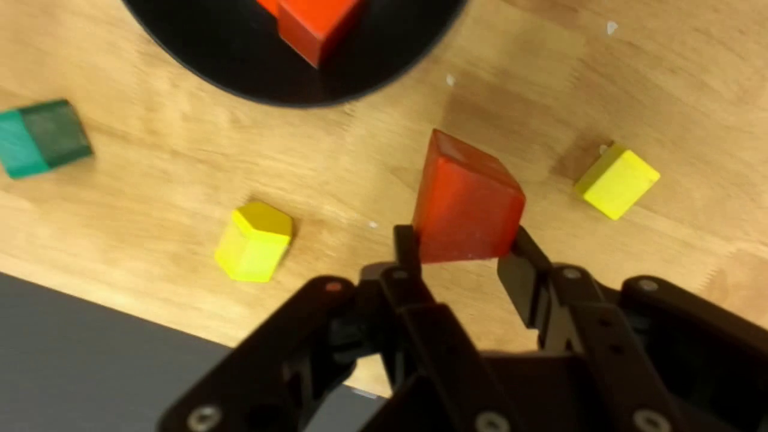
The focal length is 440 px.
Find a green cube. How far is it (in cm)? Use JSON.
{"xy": [44, 141], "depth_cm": 25.7}
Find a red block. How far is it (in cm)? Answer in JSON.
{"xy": [470, 201], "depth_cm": 14.6}
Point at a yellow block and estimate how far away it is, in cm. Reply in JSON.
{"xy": [620, 177], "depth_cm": 26.2}
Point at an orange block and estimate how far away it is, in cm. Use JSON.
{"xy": [315, 21], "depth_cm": 20.5}
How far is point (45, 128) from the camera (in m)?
0.259
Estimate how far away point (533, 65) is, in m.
0.257
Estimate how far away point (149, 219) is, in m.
0.312
